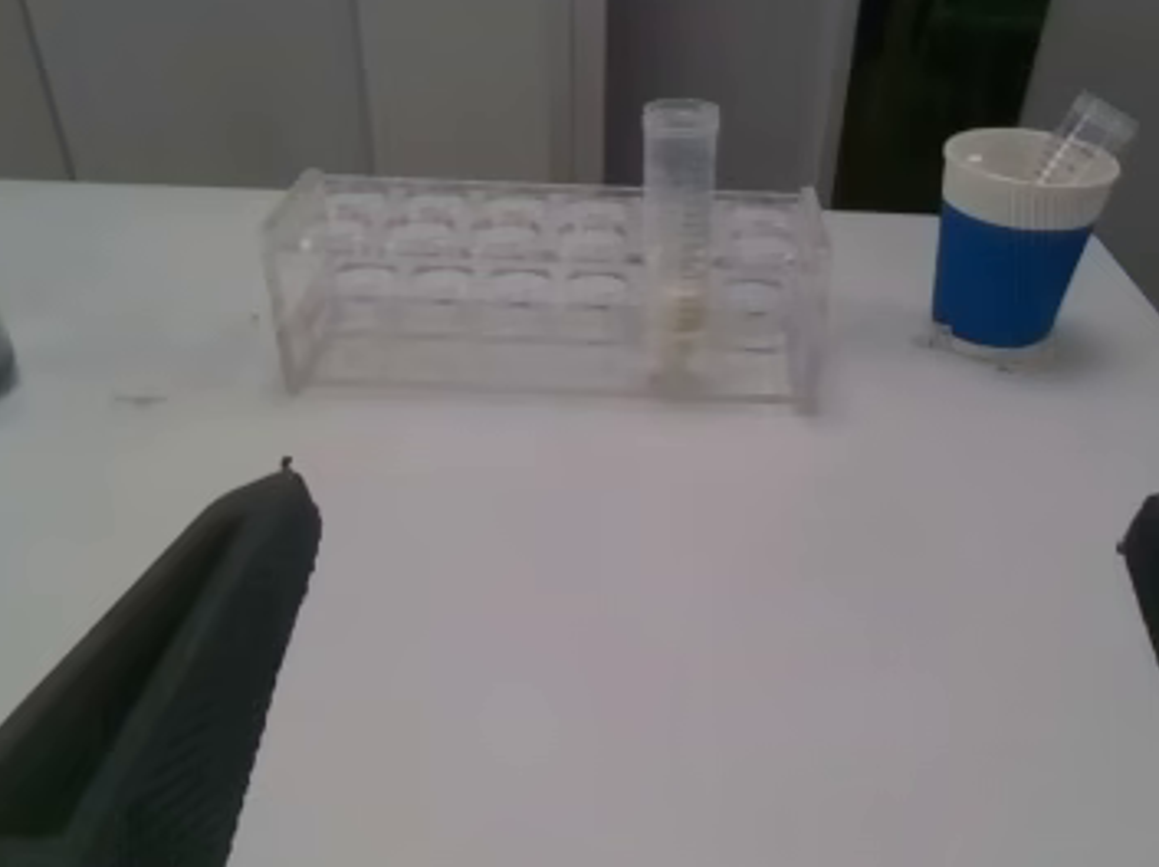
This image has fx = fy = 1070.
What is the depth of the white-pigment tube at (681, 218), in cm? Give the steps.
True size: about 12.3 cm
Endpoints: (680, 99), (684, 395)
Apparent size = sqrt((684 - 680)^2 + (395 - 99)^2) = 296 px
Depth = focal length * true size / apparent size = 1070 * 12.3 / 296 = 44.5 cm
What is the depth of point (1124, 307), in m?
0.567
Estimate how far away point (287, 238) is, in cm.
45.6
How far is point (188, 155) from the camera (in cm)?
137.9
